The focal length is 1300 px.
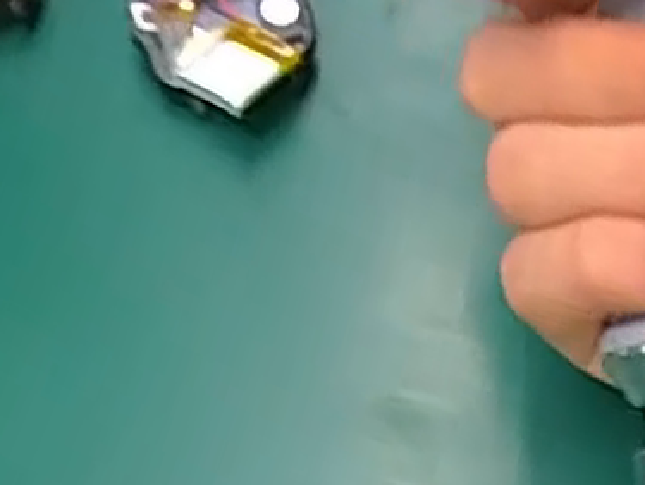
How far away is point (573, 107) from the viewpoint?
190 mm

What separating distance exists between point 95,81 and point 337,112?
5.9cm

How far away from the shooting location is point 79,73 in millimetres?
310

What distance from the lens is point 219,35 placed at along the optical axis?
0.29m

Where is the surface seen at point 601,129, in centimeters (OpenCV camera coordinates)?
(4.1, -1.6, 18.6)

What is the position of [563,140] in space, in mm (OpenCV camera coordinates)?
(36, -15, 191)

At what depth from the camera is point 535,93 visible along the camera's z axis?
0.638 ft

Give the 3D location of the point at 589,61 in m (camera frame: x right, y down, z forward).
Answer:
(0.039, -0.027, 0.188)

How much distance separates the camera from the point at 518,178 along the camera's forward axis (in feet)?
0.65

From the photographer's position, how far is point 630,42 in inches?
7.29

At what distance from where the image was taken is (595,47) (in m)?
0.19

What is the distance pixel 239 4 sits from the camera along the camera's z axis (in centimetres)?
30.2

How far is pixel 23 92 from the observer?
0.31 m
